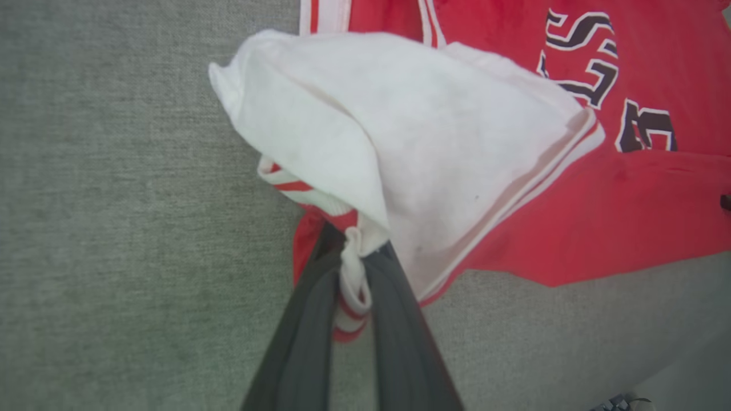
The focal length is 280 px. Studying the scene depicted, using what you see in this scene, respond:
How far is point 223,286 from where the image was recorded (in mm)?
108

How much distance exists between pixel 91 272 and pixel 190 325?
0.128 ft

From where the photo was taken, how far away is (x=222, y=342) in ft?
0.352

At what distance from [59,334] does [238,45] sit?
0.127 meters

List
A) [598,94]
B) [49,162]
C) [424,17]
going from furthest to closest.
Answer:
1. [598,94]
2. [424,17]
3. [49,162]

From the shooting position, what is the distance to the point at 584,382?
6.57 inches

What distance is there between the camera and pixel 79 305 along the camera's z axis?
0.307 feet

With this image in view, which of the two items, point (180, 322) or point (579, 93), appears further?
point (579, 93)

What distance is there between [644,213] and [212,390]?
260 mm

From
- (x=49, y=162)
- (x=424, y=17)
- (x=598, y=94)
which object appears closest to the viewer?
(x=49, y=162)

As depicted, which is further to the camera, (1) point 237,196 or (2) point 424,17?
(2) point 424,17

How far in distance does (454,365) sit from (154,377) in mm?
132

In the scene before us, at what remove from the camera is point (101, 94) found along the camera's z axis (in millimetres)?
101

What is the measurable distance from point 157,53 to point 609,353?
0.297 metres

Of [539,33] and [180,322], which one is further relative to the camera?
[539,33]

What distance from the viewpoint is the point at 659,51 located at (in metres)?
0.190

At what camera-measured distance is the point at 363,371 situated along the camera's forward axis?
126 mm

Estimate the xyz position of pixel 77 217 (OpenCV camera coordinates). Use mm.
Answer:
(-102, 8, 95)

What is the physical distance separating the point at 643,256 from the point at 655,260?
0.015 metres

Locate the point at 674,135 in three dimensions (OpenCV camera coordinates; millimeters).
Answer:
(223, -43, 189)

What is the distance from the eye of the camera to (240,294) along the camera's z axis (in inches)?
4.33

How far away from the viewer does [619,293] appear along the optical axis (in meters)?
0.177

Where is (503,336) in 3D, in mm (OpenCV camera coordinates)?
(75, 77, 149)
